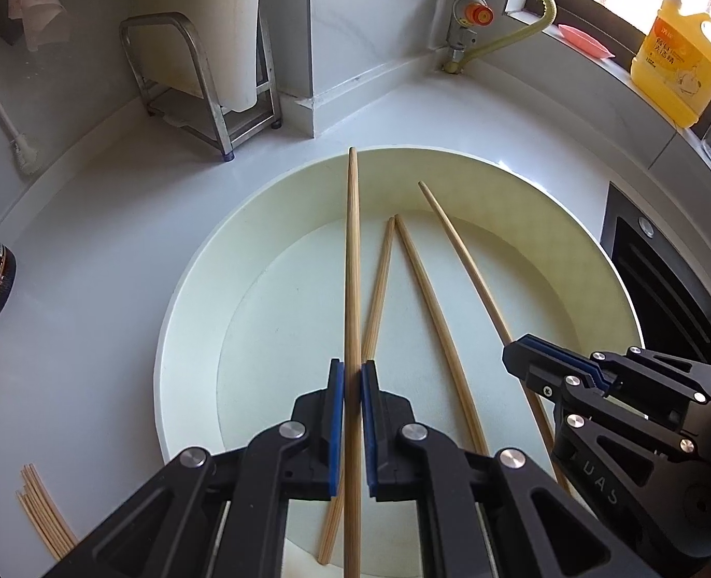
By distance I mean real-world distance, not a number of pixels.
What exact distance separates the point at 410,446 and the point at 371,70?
401mm

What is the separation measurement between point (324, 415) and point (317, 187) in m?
0.156

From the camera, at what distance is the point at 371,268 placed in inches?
8.67

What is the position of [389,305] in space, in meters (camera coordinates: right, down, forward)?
(0.023, 0.011, 0.209)

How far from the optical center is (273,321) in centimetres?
20.0

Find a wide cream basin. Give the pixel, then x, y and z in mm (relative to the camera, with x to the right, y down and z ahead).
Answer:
(585, 273), at (171, -11, 190)

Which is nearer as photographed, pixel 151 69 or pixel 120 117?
pixel 151 69

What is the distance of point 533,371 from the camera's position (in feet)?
0.433

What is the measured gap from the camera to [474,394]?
18.6cm

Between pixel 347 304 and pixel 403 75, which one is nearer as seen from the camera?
pixel 347 304

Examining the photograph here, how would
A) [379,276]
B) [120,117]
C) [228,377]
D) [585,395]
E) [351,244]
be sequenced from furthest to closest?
[120,117] → [379,276] → [228,377] → [351,244] → [585,395]

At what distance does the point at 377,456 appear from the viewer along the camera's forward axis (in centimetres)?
7.1

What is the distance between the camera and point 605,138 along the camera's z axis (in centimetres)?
33.9

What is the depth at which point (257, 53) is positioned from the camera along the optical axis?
236 mm

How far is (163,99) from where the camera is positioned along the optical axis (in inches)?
12.88

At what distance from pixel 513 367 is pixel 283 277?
156 mm

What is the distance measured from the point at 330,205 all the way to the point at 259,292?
78 mm

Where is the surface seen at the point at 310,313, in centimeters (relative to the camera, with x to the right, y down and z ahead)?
(-2.9, 1.6, 20.4)
